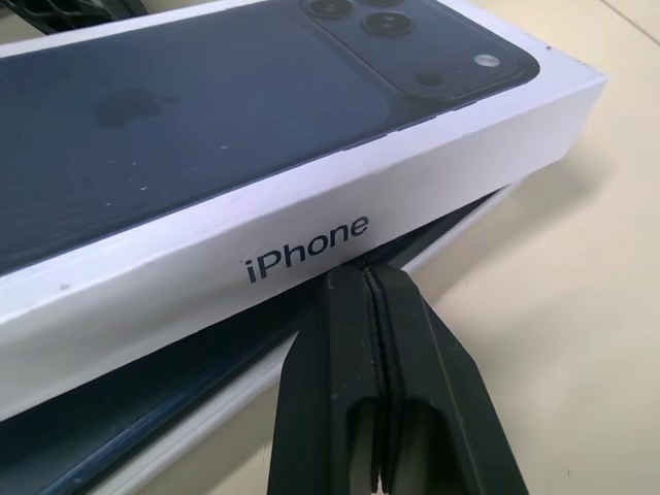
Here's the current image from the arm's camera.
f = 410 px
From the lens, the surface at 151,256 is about 0.068 m away.
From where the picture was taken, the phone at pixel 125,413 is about 0.085 m away.
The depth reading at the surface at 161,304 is 0.075 m.
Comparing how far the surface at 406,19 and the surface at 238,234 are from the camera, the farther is the surface at 406,19.
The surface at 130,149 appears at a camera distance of 0.087 m.
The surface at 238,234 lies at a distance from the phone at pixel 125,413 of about 0.047 m.
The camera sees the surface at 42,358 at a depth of 0.069 m.
